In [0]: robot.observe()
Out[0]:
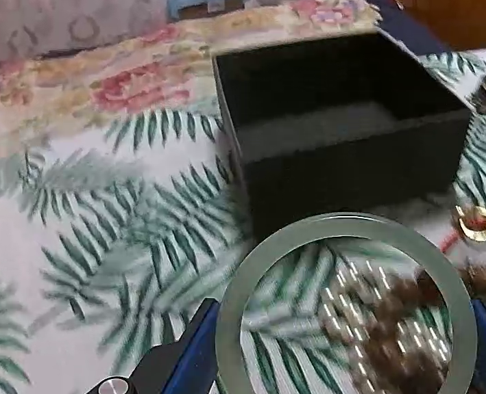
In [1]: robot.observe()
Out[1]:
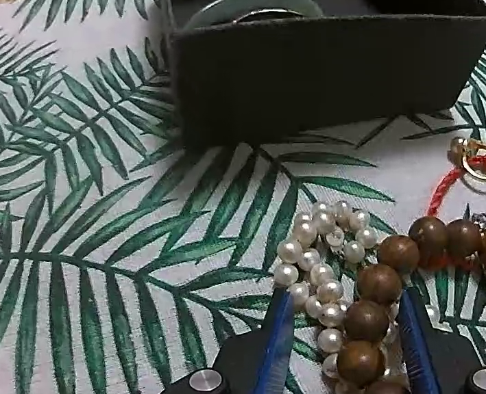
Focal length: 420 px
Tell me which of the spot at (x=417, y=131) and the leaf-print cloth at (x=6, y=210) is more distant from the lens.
the spot at (x=417, y=131)
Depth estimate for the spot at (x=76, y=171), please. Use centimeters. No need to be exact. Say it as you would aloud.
sixteen centimetres
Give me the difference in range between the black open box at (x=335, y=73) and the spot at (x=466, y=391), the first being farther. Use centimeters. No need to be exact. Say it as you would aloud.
eight centimetres
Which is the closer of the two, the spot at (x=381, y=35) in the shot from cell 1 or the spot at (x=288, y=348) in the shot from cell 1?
the spot at (x=288, y=348) in the shot from cell 1
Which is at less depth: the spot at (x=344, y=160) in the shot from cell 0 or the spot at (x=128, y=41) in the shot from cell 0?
the spot at (x=344, y=160) in the shot from cell 0
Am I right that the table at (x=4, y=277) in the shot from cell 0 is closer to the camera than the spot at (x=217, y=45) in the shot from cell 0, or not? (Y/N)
Y
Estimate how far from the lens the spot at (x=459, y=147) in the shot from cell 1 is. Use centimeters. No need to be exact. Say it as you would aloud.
sixteen centimetres
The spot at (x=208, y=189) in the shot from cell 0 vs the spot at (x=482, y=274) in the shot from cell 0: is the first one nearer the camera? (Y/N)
N
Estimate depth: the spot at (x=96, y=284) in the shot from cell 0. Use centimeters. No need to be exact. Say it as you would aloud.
twenty-two centimetres
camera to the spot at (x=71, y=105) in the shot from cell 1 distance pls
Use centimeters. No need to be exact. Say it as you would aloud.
eighteen centimetres
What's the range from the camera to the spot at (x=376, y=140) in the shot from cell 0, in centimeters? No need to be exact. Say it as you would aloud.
twenty centimetres
